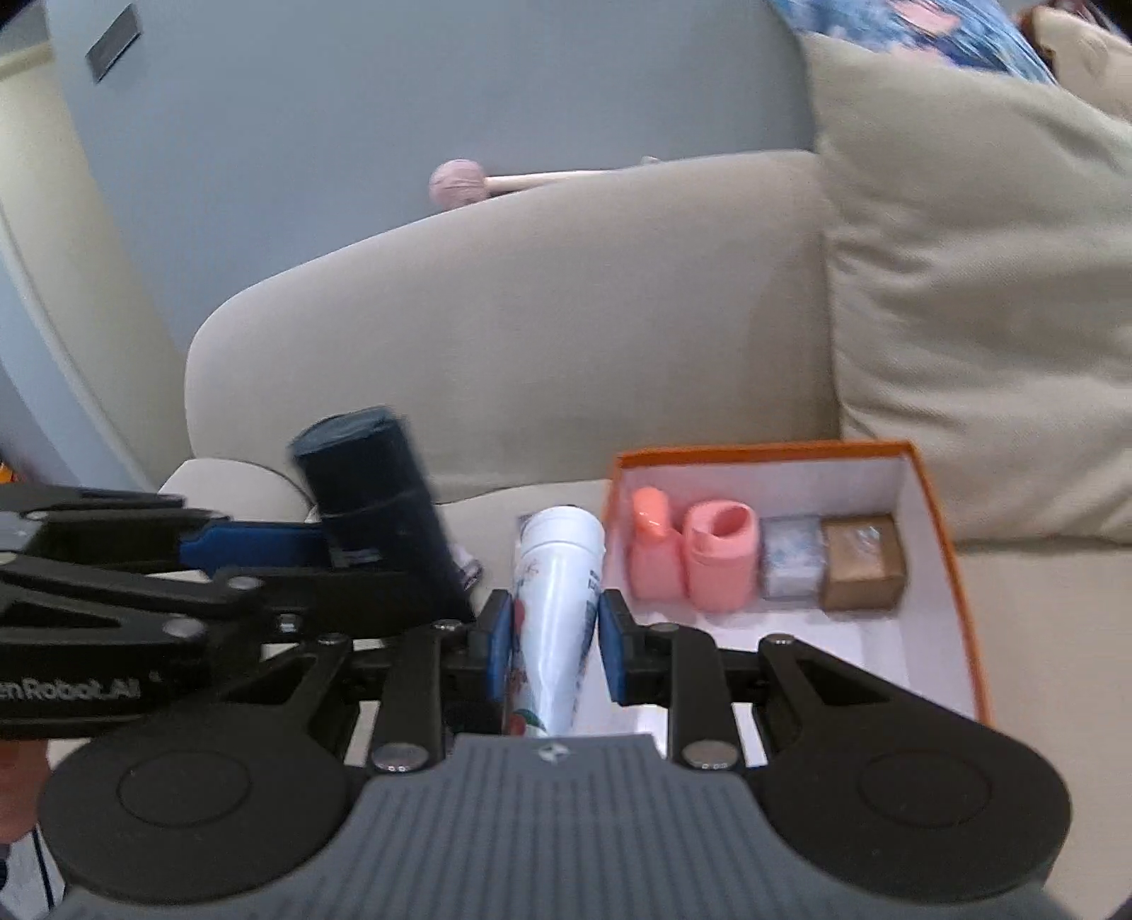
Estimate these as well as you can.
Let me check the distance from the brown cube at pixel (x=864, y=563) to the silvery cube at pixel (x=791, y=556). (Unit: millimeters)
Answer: About 57 millimeters apart.
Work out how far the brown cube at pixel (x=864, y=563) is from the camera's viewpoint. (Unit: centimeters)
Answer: The depth is 32.3 centimeters.
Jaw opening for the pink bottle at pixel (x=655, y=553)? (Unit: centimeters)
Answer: Maybe 3.9 centimeters.
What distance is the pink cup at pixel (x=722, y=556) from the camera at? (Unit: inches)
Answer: That's 13.4 inches.
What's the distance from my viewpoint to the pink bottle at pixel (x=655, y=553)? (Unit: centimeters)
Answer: 36.9 centimeters.
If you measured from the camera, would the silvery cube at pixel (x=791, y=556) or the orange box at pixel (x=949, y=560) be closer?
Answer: The orange box, it seems.
